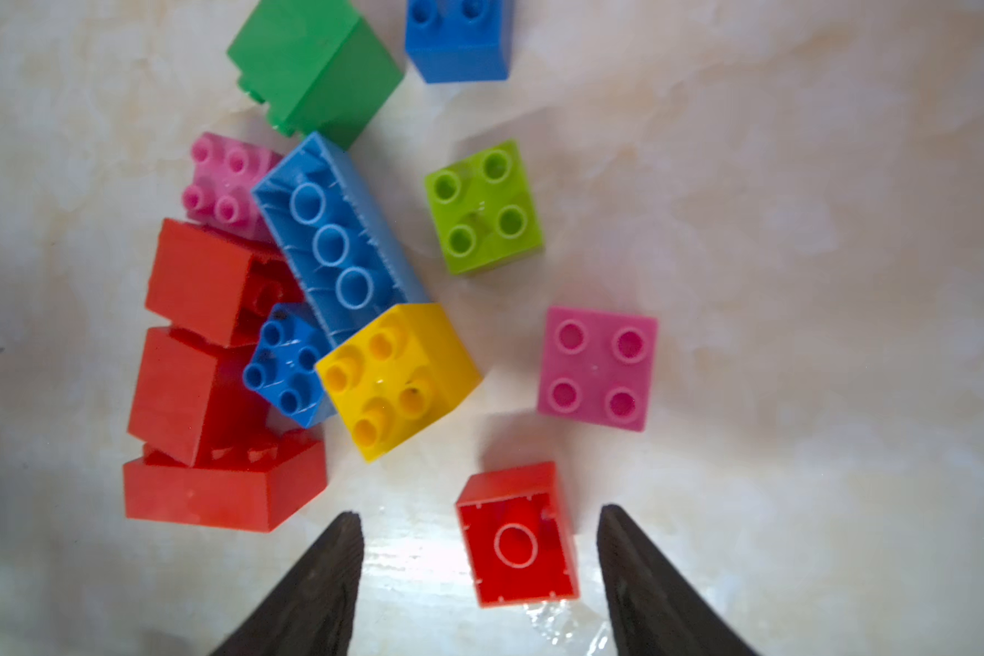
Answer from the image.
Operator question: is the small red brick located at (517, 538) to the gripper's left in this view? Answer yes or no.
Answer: No
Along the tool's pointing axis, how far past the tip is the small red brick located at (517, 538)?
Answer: The small red brick located at (517, 538): 1.4 centimeters.
